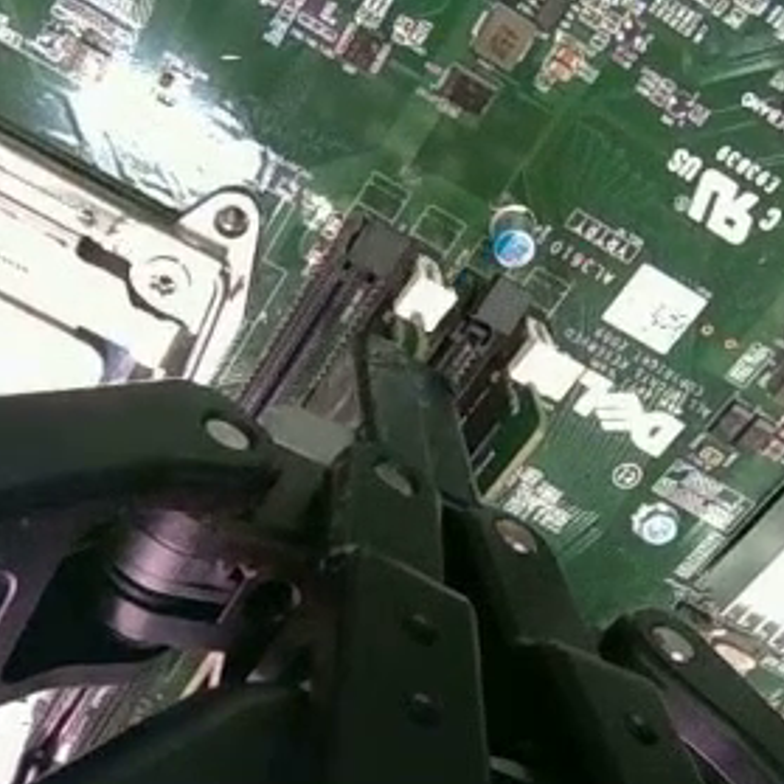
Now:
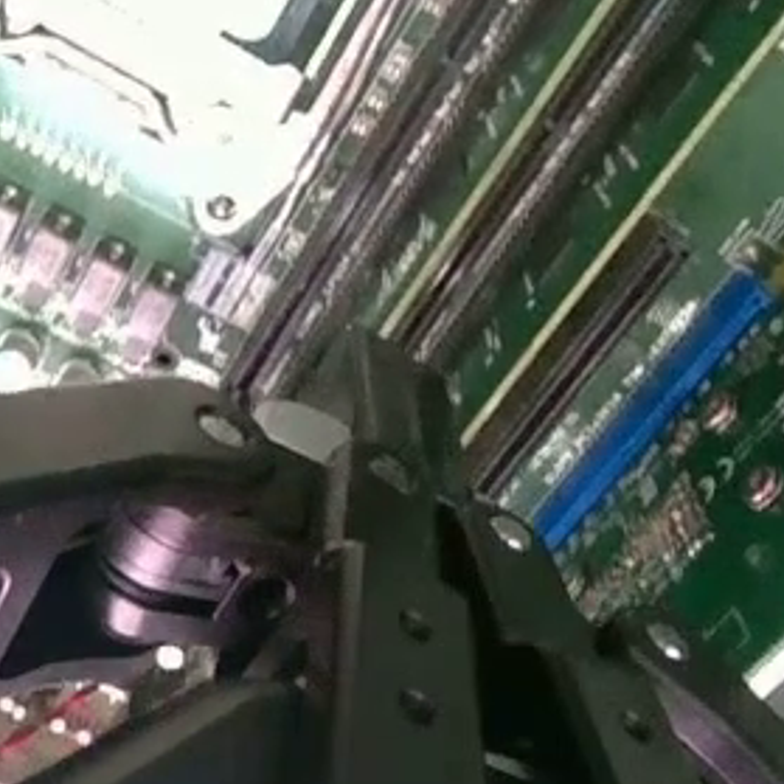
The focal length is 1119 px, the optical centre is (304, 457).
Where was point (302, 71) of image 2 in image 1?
hidden
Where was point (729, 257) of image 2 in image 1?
hidden
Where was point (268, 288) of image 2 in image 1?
hidden
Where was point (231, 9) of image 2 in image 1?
out of view
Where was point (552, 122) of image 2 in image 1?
hidden
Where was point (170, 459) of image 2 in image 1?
on the gripper
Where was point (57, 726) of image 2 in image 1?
out of view
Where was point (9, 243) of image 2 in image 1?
out of view
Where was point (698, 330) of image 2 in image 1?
hidden
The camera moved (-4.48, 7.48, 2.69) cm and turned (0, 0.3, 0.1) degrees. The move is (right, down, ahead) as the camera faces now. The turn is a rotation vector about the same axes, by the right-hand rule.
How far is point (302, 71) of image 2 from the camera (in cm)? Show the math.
Match in image 1: hidden, so can't triangulate
Depth by eye ≈ 17.8 cm
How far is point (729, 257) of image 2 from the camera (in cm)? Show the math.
Match in image 1: hidden, so can't triangulate
Depth by eye ≈ 19.5 cm
